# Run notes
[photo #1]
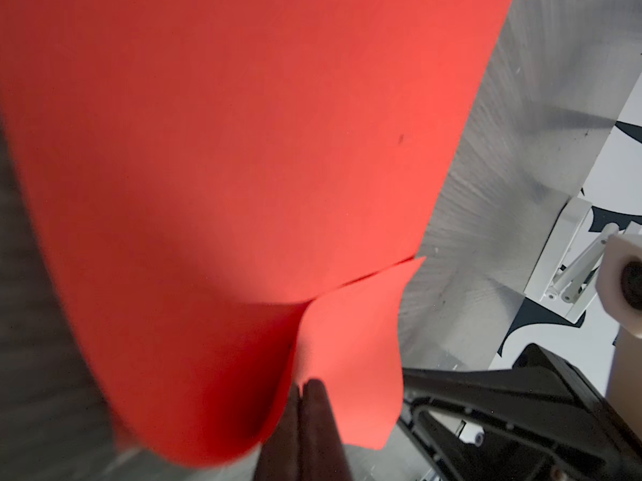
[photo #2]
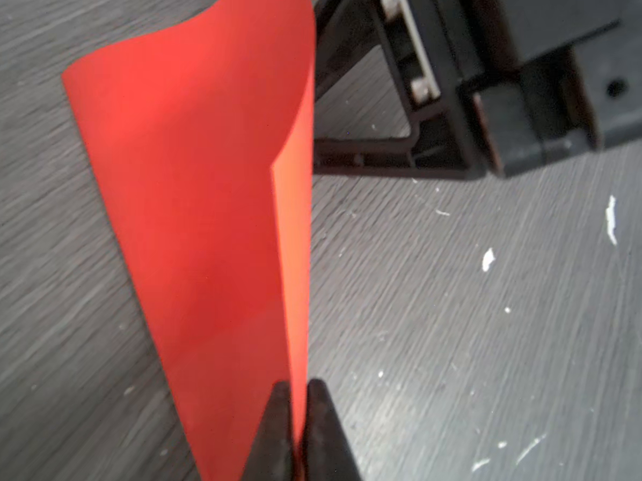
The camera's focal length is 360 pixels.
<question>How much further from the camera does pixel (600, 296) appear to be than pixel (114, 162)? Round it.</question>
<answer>Looks like 9 centimetres.</answer>
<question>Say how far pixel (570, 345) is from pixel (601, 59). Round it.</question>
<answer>Around 16 centimetres, point to point.</answer>
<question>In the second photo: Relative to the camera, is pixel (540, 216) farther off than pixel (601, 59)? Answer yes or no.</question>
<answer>yes</answer>
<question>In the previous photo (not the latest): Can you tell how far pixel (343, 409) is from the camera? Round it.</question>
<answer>Looks like 13 centimetres.</answer>
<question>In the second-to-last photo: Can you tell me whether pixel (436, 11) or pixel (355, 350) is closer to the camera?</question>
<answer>Pixel (436, 11) is in front.</answer>
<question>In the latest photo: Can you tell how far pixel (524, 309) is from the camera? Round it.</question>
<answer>That's 18 centimetres.</answer>
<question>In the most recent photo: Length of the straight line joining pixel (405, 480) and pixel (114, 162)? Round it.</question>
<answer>I'd say 15 centimetres.</answer>
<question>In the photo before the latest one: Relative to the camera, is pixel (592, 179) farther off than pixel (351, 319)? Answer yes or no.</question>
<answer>yes</answer>
